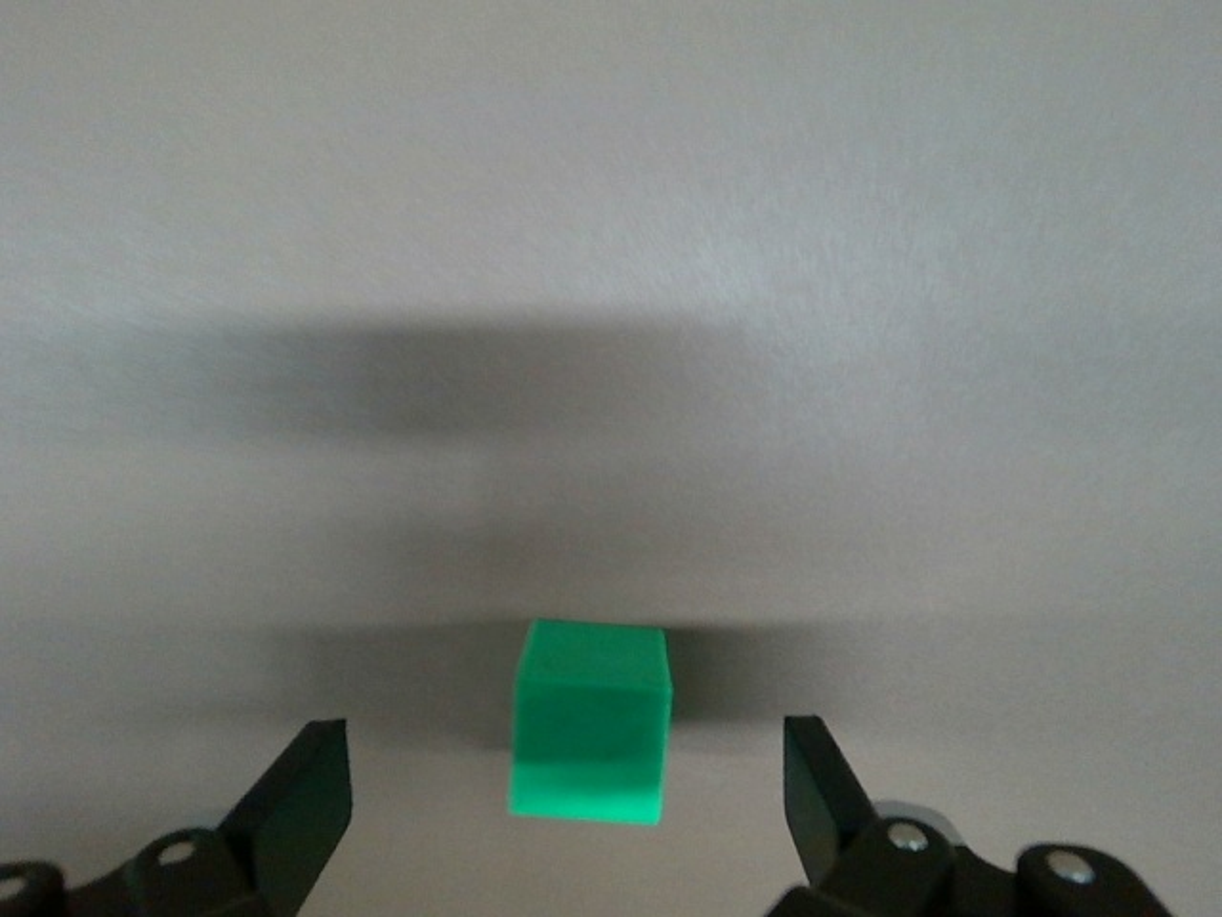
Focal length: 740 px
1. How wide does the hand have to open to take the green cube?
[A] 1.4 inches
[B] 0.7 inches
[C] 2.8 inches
[A]
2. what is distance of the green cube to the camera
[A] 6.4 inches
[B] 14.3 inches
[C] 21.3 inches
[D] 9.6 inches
[A]
